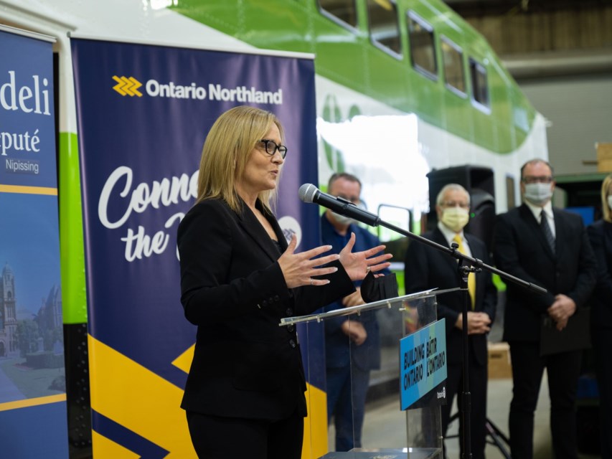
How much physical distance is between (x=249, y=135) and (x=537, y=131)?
12.1 m

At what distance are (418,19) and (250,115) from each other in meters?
5.79

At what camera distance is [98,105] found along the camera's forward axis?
3.36 metres

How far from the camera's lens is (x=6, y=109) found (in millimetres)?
2966

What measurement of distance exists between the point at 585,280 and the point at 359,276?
282cm

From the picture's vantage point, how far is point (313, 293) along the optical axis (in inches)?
88.4

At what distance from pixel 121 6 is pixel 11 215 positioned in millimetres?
1221

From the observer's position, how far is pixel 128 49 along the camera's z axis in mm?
3453

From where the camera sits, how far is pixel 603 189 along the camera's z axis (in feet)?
16.1

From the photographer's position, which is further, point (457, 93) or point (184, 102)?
point (457, 93)

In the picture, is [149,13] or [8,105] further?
[149,13]

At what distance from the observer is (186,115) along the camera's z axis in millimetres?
3610

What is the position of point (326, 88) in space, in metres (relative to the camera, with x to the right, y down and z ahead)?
(0.15, -0.99, 5.36)

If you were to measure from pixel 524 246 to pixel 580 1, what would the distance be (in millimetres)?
16399

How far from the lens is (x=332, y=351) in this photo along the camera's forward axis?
2910mm

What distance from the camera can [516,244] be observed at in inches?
183

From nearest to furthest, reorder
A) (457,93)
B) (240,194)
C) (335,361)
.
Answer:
(240,194) < (335,361) < (457,93)

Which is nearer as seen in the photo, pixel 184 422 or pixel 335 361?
pixel 335 361

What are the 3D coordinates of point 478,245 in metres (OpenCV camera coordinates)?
(1.03, 0.10, 4.58)

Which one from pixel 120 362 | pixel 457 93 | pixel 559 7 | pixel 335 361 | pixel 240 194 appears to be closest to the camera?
pixel 240 194

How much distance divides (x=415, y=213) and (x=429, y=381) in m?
4.50

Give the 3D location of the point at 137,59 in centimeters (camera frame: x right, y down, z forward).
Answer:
(-77, -77, 347)

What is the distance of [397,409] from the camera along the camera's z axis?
8.27 ft
